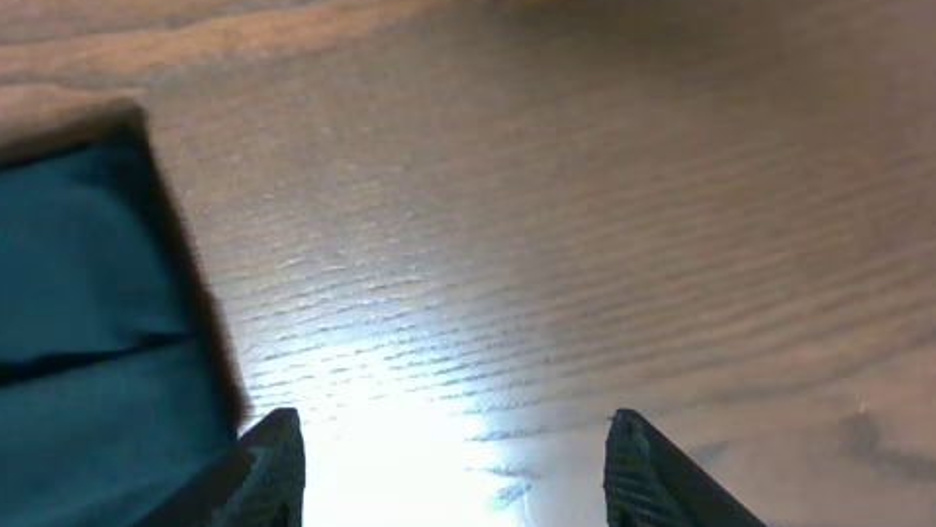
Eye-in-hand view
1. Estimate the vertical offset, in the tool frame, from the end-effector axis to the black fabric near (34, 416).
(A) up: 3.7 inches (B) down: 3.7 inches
(B) down: 3.7 inches
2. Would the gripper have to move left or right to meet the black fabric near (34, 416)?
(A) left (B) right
(A) left
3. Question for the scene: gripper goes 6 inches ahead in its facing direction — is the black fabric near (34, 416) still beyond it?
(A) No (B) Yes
(A) No
